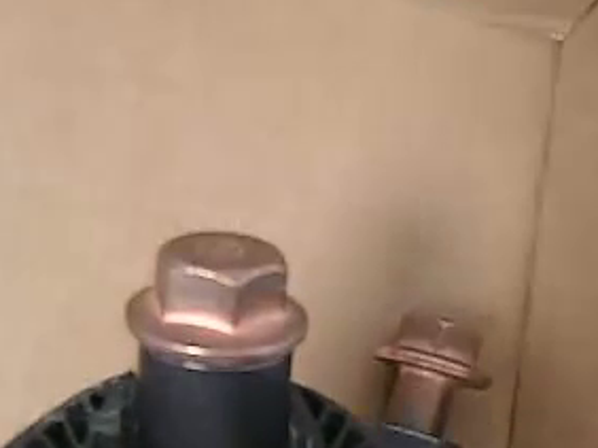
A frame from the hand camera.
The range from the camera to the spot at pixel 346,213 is 227 mm.
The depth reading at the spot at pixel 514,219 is 231 mm.
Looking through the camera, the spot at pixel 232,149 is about 227 mm away.
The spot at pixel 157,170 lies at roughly 224 mm from the camera.
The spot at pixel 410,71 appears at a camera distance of 236 mm.
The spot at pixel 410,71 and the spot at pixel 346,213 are 39 mm apart.
